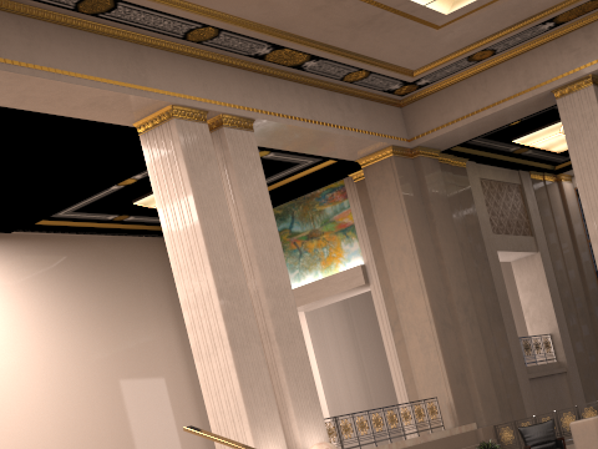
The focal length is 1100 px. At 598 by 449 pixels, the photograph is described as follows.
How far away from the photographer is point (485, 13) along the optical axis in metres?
18.0

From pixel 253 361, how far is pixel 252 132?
3696mm

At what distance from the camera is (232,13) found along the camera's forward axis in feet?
52.4

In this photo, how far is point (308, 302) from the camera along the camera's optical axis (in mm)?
22383

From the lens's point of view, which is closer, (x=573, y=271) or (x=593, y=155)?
(x=593, y=155)

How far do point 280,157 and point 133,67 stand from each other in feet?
17.1

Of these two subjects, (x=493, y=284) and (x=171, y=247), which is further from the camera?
(x=493, y=284)

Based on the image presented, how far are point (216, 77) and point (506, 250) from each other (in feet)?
29.3

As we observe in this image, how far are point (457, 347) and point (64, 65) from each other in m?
9.27

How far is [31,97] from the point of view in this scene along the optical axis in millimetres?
14610

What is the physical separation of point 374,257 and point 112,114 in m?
7.32

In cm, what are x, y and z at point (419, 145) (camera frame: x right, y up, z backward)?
(225, 145, -2097)

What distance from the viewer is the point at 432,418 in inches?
782

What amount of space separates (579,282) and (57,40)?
50.1 ft

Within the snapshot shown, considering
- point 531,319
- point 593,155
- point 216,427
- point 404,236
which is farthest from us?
point 531,319

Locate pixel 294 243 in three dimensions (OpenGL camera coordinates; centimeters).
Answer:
(-8, -41, -2282)

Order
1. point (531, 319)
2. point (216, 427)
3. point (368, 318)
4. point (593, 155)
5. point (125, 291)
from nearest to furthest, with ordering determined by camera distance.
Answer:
point (216, 427), point (593, 155), point (125, 291), point (531, 319), point (368, 318)

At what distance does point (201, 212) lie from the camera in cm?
1577

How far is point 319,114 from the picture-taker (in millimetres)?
18819

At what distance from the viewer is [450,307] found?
20.5m

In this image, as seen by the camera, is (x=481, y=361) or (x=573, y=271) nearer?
(x=481, y=361)

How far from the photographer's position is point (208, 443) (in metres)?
22.6

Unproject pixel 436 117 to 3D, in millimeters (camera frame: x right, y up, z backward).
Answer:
(2533, 1916, -20680)
